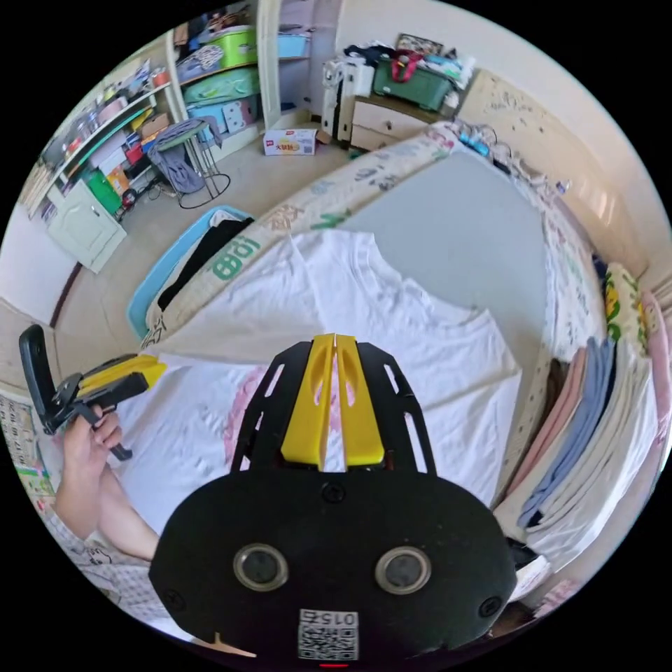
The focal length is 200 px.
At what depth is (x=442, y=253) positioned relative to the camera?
46.1 cm

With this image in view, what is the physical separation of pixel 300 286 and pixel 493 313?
0.488 metres

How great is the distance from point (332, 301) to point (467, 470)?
1.472 ft

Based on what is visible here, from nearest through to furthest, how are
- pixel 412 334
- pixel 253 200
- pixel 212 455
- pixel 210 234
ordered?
pixel 212 455 → pixel 412 334 → pixel 210 234 → pixel 253 200

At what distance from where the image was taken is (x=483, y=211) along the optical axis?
0.558 m

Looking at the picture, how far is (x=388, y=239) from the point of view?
453 millimetres

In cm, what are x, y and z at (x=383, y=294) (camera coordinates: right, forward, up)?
(9.5, 40.3, 10.9)

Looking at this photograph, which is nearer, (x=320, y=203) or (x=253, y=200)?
(x=320, y=203)

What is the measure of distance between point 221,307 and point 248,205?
151.6cm

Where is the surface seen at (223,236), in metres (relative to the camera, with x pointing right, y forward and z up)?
(-0.533, 0.752, 0.510)

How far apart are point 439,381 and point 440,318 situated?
0.136 meters

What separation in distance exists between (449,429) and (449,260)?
41.5 centimetres

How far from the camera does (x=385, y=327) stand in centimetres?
38.3

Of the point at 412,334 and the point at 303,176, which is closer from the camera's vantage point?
the point at 412,334

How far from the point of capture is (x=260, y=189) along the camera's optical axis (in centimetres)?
136.6

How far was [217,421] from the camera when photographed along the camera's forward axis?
0.297 metres

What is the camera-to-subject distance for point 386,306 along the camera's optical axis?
39.6 cm

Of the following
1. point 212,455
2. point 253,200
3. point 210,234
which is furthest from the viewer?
point 253,200

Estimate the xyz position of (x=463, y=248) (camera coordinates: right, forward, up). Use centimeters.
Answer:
(36.5, 47.7, 28.8)

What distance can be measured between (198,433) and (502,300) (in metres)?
0.785

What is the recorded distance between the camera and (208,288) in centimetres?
39.5

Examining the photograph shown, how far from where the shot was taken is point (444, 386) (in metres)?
0.359

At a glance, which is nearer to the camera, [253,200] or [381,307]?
[381,307]
